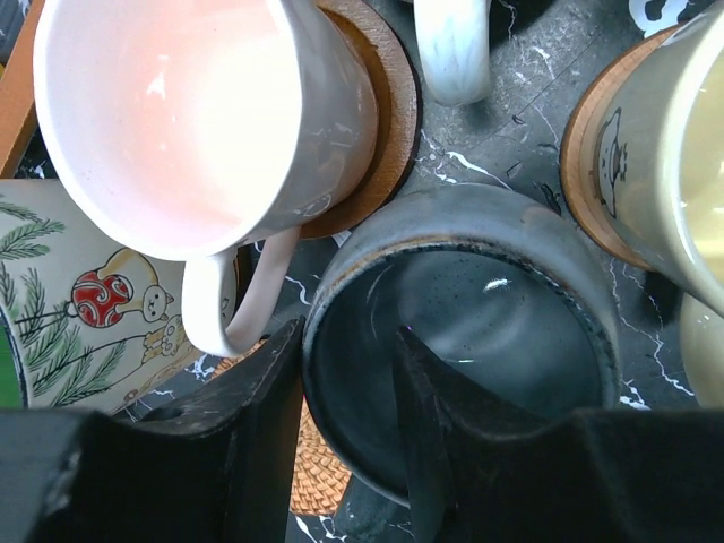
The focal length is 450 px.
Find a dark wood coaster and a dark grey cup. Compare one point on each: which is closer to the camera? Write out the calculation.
Dark wood coaster: at (360, 23), depth ≈ 17.9 cm
Dark grey cup: at (473, 266), depth ≈ 15.7 cm
Compare the depths: 15.7 < 17.9
Closer to the camera: dark grey cup
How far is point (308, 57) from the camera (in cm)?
10.9
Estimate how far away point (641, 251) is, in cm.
11.7
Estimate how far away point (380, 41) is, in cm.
17.8
